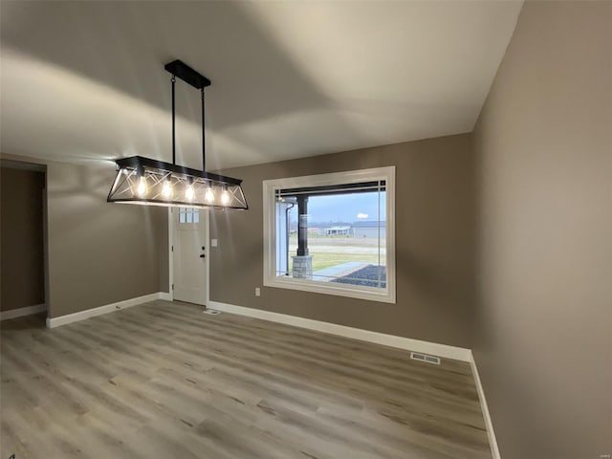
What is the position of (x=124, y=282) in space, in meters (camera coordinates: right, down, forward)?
(-3.26, 0.96, 4.75)

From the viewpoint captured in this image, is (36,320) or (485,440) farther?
(36,320)

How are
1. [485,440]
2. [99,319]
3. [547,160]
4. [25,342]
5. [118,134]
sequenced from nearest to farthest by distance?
1. [547,160]
2. [485,440]
3. [118,134]
4. [25,342]
5. [99,319]

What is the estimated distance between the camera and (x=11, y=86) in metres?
1.80

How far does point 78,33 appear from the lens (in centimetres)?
135

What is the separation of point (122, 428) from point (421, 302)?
297 cm

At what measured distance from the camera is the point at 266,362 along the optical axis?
2.86 meters

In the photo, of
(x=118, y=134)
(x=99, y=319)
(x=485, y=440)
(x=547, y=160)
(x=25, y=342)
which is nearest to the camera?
(x=547, y=160)

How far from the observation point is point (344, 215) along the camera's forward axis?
12.0ft

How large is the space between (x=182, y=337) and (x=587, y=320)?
391 cm

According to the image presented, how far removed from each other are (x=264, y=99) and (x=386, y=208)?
1.95 m

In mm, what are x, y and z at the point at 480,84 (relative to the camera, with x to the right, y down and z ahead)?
(1213, -1007, 1832)

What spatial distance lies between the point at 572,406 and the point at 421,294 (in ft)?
7.76

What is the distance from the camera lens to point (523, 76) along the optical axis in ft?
3.86

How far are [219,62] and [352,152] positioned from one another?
218 centimetres

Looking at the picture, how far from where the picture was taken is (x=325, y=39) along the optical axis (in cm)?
139

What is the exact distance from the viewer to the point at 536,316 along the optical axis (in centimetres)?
103

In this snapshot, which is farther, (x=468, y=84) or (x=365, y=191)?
(x=365, y=191)

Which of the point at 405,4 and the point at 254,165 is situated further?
the point at 254,165

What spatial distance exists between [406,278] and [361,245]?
2.34 feet

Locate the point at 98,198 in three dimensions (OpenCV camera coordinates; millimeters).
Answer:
(-3436, -516, 4375)

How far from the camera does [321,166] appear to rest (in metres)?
3.67

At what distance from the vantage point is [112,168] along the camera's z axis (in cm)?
445
